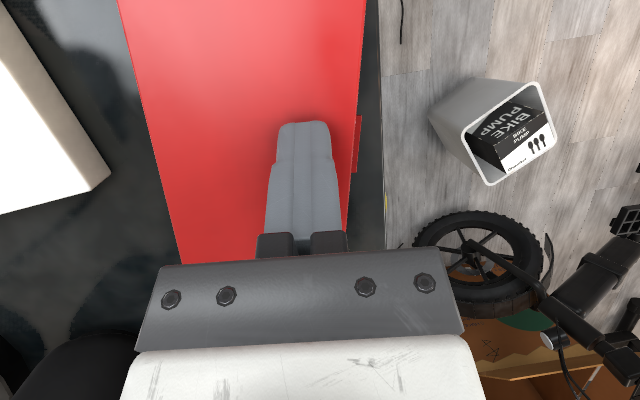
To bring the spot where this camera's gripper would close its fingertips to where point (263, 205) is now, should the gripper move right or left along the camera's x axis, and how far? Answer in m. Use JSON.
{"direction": "left", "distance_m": 0.022}

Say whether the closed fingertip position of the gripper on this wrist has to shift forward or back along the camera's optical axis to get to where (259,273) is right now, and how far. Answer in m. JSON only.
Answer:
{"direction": "back", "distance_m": 0.057}

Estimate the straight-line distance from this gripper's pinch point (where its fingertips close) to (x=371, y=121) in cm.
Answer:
7.7

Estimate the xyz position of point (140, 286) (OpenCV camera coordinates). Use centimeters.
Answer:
(-14.0, 6.7, 23.2)

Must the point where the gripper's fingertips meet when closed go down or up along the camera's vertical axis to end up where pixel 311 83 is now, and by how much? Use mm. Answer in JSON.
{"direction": "up", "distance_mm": 20}

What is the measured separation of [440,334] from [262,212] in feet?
0.349

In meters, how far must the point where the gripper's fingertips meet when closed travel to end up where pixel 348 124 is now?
0.019

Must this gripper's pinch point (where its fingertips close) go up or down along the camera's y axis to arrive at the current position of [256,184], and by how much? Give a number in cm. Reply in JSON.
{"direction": "down", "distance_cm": 2.0}

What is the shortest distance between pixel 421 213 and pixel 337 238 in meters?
1.157

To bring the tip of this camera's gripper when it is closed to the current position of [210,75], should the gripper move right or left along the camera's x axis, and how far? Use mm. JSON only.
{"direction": "left", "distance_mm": 37}

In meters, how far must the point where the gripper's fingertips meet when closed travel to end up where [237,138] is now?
0.030

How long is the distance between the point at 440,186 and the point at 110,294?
1.088m

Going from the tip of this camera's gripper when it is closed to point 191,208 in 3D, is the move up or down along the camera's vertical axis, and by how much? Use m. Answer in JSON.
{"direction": "down", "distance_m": 0.031}

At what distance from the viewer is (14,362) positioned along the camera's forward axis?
245mm

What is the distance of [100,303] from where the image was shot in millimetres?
236

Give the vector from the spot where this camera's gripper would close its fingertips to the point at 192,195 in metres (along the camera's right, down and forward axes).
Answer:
(-0.056, 0.025, 0.017)

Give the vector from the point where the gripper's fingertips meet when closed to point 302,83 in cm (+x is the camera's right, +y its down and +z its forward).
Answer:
(-0.1, -2.0, -0.7)

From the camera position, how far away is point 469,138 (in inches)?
33.06

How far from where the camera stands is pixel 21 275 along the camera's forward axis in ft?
0.705

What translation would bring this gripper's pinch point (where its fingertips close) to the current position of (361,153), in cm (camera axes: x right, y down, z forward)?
(3.4, -0.4, 7.2)
